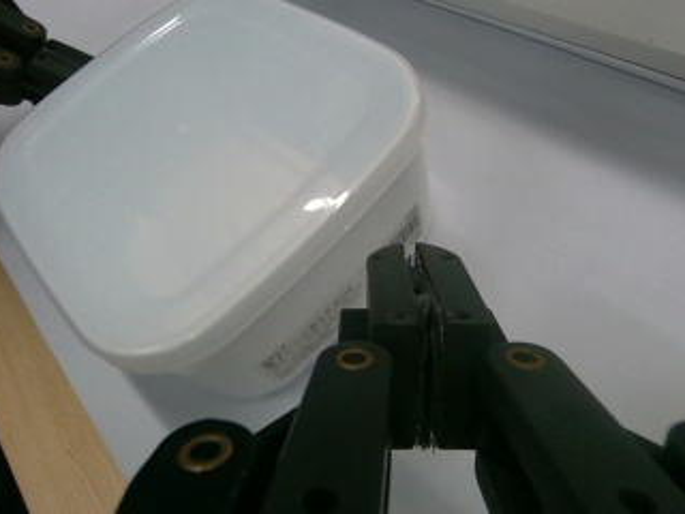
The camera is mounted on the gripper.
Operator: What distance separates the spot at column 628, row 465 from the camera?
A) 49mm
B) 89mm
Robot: A
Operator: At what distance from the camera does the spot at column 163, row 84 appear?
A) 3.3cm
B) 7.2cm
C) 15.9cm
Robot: C
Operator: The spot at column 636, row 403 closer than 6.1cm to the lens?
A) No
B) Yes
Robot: A
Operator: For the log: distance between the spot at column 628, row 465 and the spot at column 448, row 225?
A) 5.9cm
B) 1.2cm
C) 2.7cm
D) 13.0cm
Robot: D
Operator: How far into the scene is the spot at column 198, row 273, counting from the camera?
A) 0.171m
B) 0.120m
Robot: B
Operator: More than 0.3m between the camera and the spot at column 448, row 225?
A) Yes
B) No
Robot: B
